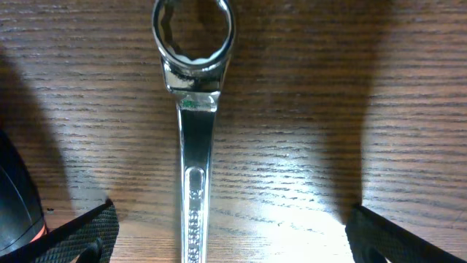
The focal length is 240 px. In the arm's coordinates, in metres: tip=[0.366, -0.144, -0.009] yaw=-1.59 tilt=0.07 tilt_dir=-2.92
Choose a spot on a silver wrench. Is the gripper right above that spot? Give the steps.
Silver wrench: pixel (193, 77)
Where the gripper would land: (230, 212)
Offset right in the image ≈ -0.010 m
Offset up in the image ≈ 0.059 m
Image right, in the arm's axes = (cos(yaw), sin(yaw)) = (cos(-1.59), sin(-1.59)) = (-0.019, -1.000)
Image up, in the arm's axes = (-sin(yaw), cos(yaw)) = (1.000, -0.019)
Move = offset right × image right + offset up × image up = -0.010 × (-0.019, -1.000) + 0.059 × (1.000, -0.019) = (0.059, 0.009) m
Target = tip + move = (0.366, -0.144) + (0.059, 0.009) = (0.425, -0.135) m
Distance to move = √(0.059² + 0.009²) = 0.060 m
Lined up (within 0.02 m)? 0.060 ≥ 0.02, so no
